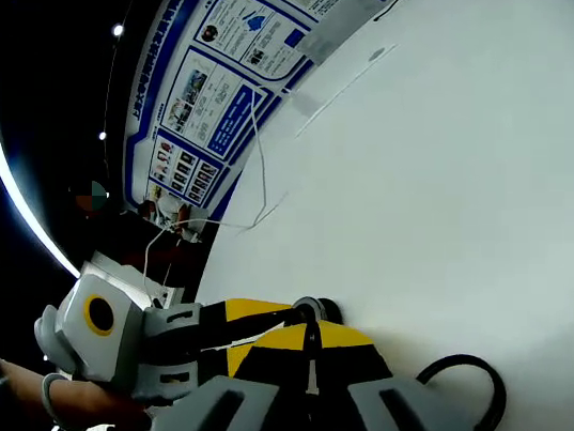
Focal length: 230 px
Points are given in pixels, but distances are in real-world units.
the point at (x=478, y=311) distance from the point at (x=140, y=174):
4078mm.
the point at (x=216, y=167) distance from the point at (x=449, y=267):
3053mm.
the point at (x=282, y=180) distance from the point at (x=342, y=149):
152mm.
the point at (x=342, y=149) z-depth:
248mm.
closer one (the point at (x=140, y=174), the point at (x=282, y=180)):
The point at (x=282, y=180).
depth reading for the point at (x=288, y=125):
611mm.
